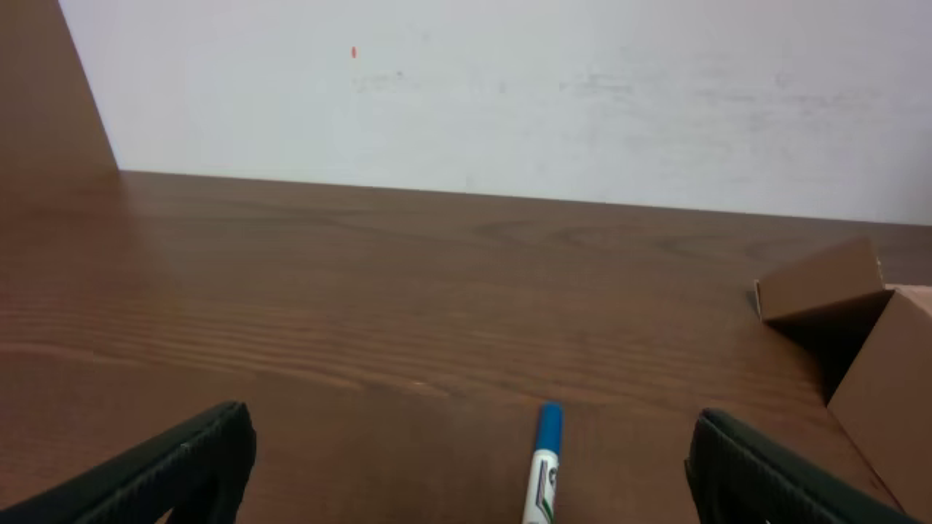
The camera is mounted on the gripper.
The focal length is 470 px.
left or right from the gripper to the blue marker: right
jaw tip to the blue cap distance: 22.6 cm
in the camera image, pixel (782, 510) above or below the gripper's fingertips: below
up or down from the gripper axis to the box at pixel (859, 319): down
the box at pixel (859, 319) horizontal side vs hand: right
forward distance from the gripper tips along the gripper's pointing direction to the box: 20.8 cm
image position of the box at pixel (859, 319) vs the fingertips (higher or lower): higher
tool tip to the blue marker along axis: 12.0 cm
